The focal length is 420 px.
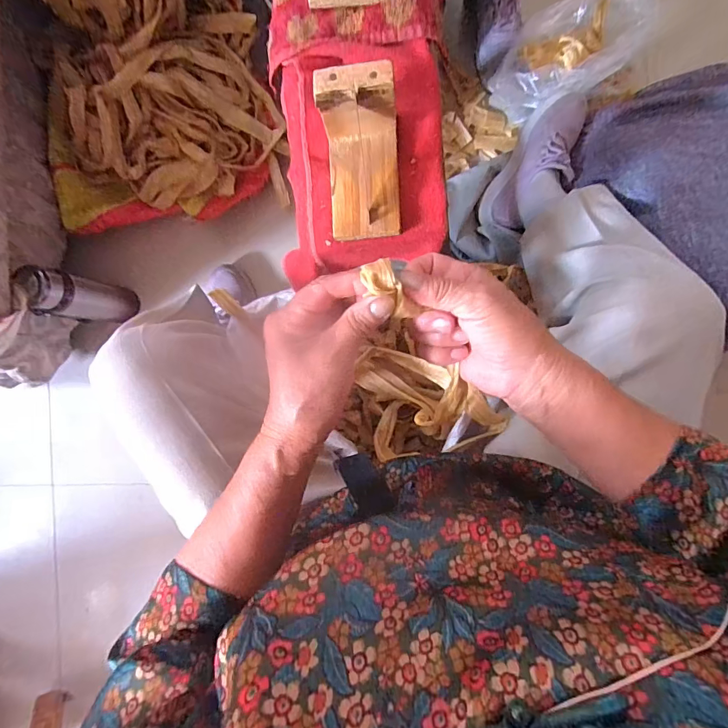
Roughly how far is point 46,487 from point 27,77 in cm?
76.5

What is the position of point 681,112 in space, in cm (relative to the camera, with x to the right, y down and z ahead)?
(46.1, -36.5, 61.0)

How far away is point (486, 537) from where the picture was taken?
0.828 ft

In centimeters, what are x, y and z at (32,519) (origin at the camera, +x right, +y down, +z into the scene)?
(-69.7, 32.8, 88.3)

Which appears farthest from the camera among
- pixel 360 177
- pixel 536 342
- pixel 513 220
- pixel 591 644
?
pixel 513 220

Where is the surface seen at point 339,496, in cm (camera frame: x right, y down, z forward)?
(-2.3, 12.9, 40.8)

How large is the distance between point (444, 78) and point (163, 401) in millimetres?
790

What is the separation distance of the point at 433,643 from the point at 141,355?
310mm

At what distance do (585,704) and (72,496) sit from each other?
1.042 metres

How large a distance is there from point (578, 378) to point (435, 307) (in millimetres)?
105

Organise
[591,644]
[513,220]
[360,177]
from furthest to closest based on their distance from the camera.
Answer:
[513,220]
[360,177]
[591,644]

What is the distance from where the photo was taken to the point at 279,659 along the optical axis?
0.185m

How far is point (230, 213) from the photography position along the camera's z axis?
0.858 m

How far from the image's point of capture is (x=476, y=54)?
0.772m

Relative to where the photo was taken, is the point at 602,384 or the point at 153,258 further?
the point at 153,258

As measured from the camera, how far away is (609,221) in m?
0.532

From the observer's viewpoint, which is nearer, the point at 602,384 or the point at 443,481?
the point at 602,384

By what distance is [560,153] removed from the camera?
2.169ft

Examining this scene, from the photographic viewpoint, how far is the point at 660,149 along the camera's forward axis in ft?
1.823

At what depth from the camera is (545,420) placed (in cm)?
29.6

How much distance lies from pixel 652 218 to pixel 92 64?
0.909 meters

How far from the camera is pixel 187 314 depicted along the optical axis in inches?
21.92
